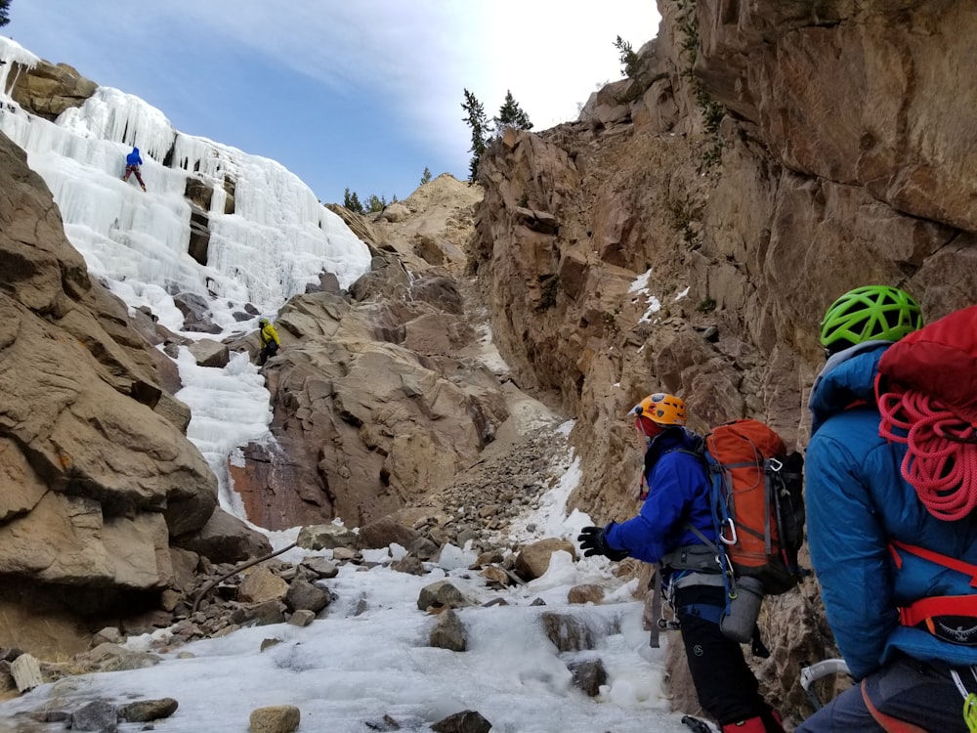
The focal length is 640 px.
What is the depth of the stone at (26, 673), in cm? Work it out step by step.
Opposite edges: (19, 655), (34, 689)
Real size ≈ 30.3 cm
Size in pixels = sqrt((34 - 19)^2 + (689 - 655)^2) = 37 px
Depth = focal length * real size / size in pixels = 640 * 30.3 / 37 = 524.1 cm
